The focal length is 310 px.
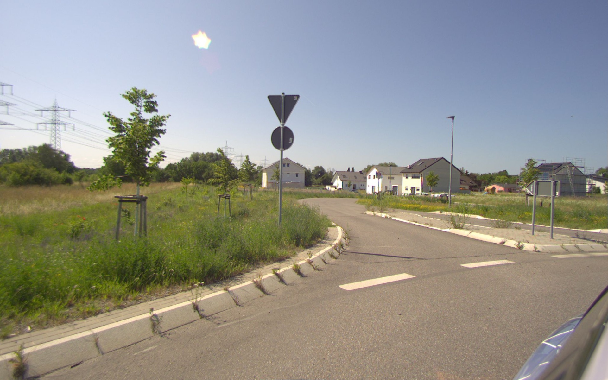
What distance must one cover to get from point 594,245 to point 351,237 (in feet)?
20.8

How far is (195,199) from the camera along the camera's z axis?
1128 inches

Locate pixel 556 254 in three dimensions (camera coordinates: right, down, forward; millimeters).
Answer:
(6084, 1552, 7462)

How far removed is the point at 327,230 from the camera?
9.39 meters

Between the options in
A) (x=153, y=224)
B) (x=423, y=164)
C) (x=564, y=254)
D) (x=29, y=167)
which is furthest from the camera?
(x=423, y=164)

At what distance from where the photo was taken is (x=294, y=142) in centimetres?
791

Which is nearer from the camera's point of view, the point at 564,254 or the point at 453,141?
the point at 564,254

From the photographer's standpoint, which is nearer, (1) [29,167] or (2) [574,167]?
(1) [29,167]

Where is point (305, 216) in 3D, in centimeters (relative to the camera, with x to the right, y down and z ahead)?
(14, 79, 856)

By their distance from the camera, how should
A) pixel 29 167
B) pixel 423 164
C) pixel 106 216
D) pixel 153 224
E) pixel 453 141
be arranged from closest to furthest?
1. pixel 153 224
2. pixel 106 216
3. pixel 453 141
4. pixel 29 167
5. pixel 423 164

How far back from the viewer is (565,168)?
7570 centimetres

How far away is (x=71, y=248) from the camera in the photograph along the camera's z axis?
30.5 ft

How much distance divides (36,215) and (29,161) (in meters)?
51.5

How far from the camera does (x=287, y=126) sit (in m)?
7.92

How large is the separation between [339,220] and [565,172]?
86.4m

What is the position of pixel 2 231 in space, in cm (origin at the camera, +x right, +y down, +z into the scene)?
(-998, 148, 1055)

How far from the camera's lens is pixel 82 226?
39.9 ft

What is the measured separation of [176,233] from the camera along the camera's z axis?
14.2 m

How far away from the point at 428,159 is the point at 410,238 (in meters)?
71.5

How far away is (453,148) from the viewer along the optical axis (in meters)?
22.6

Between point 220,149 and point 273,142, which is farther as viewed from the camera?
point 220,149

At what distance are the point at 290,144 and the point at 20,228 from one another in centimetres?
1053

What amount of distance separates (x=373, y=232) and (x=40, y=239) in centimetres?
1090
